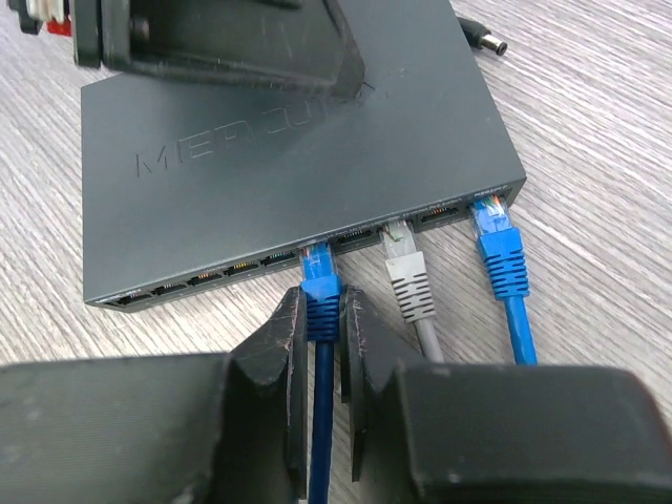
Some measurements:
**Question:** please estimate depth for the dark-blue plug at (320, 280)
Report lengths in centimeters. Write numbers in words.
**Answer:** fourteen centimetres

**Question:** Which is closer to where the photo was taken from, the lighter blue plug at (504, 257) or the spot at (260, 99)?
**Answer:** the lighter blue plug at (504, 257)

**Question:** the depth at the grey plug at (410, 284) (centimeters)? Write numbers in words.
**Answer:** fourteen centimetres

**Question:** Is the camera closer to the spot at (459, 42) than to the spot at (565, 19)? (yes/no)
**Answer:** yes

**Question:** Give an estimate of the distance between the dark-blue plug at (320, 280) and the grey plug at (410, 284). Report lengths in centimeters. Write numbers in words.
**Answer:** three centimetres

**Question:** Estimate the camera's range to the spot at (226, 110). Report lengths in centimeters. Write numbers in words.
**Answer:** sixteen centimetres

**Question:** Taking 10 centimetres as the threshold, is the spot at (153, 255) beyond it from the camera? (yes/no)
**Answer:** yes

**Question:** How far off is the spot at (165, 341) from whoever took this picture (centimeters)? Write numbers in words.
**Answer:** sixteen centimetres

